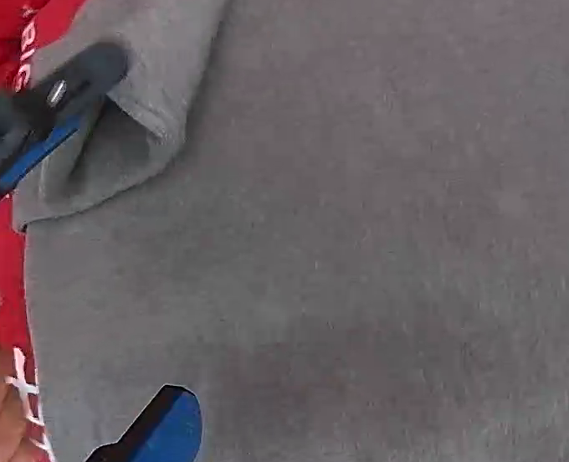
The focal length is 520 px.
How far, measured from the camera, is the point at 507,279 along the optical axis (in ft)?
0.492

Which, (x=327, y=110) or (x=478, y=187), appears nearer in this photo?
(x=478, y=187)

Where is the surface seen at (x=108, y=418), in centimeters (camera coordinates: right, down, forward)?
(-10.2, 10.0, 26.1)

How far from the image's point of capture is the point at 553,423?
0.449ft

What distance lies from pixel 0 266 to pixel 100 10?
0.253m

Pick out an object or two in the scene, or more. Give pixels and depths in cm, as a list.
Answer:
- grey sweater [469, 175]: 16.2 cm

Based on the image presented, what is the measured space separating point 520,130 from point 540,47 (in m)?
0.031

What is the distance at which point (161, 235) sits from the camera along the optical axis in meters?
0.251

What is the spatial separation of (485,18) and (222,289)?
5.98 inches

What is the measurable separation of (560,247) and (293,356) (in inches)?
4.17

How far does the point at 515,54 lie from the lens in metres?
0.156

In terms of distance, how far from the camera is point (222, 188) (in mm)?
229

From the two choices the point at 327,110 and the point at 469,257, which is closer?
the point at 469,257

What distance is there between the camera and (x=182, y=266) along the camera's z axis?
9.44 inches

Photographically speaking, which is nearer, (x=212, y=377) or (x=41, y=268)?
(x=212, y=377)

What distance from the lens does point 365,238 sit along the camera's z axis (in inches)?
7.20

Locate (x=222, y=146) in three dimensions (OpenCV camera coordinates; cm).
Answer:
(-2.9, -3.8, 23.2)

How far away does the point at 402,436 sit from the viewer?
164 mm
